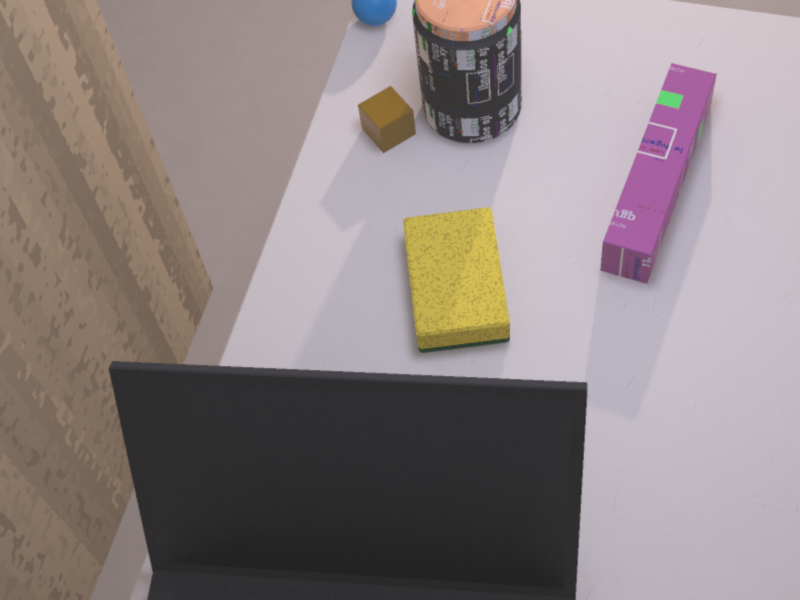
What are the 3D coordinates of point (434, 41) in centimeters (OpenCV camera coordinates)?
(2.7, -20.5, 101.2)

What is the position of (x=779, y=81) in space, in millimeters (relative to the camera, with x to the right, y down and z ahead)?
(334, -192, 1120)

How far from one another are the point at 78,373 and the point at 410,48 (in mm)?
641

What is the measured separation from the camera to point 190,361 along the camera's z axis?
6.215 ft

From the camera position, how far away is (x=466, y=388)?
794 mm

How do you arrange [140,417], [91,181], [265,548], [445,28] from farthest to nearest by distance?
[91,181], [445,28], [265,548], [140,417]

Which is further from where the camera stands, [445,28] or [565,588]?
[445,28]

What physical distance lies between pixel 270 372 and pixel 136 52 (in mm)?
1537

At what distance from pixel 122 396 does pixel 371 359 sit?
241mm

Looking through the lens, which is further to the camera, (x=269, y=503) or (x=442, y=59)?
(x=442, y=59)

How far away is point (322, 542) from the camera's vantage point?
2.912 feet

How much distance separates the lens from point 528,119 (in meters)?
1.123

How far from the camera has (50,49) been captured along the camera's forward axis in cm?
134.9

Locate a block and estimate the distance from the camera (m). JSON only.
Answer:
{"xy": [387, 119], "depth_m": 1.092}

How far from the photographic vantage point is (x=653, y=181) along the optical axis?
1.025 m

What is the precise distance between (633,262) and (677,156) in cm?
10.0

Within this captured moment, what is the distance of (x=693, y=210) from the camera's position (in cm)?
105.9

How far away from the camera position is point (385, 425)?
81.9 cm
